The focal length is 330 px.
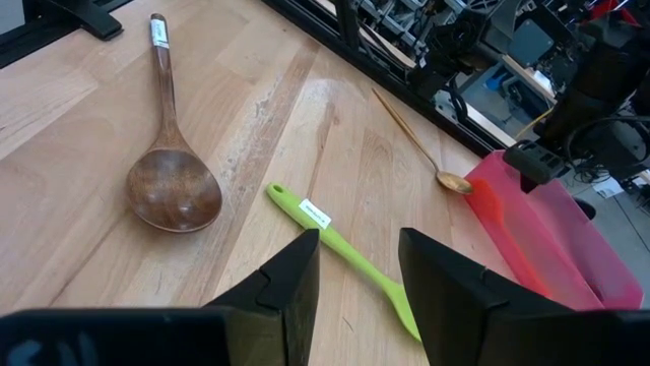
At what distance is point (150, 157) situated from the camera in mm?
221

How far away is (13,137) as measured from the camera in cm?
19.5

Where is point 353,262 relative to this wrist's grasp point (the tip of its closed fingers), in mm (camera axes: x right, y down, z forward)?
(12, 48, 167)

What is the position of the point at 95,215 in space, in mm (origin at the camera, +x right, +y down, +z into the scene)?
(-140, 18, 197)

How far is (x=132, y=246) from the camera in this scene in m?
0.199

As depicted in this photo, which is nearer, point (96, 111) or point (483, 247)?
point (96, 111)

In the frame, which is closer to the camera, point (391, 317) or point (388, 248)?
point (391, 317)

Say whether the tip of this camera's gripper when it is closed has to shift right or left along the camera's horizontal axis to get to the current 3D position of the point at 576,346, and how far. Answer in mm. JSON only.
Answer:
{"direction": "right", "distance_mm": 20}

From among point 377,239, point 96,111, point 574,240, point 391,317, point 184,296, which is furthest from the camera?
point 574,240

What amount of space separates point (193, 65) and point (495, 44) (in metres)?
0.384

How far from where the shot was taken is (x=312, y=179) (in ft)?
1.044

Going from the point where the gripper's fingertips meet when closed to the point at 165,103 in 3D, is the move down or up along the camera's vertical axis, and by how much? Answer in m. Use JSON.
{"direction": "up", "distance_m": 0.083}

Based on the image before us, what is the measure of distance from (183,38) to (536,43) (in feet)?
6.722

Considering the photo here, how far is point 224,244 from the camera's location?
0.233 metres

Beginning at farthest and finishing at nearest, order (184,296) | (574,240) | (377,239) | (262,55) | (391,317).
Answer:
(574,240) > (262,55) > (377,239) > (391,317) > (184,296)

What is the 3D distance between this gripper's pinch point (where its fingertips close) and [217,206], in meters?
0.147

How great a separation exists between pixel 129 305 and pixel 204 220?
0.063 m

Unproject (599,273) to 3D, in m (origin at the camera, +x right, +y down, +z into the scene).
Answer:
(0.423, 0.139, 0.503)

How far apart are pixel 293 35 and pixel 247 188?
28.1 cm

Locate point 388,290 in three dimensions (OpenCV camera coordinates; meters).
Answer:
(0.051, 0.089, 0.274)

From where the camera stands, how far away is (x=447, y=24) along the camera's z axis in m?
0.465

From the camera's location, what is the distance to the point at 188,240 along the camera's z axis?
0.219 meters

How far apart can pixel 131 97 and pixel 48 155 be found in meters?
0.077

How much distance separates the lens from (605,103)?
336mm

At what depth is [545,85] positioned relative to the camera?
1.960m

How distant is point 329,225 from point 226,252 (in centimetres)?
10.0

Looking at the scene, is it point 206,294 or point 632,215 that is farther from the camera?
point 632,215
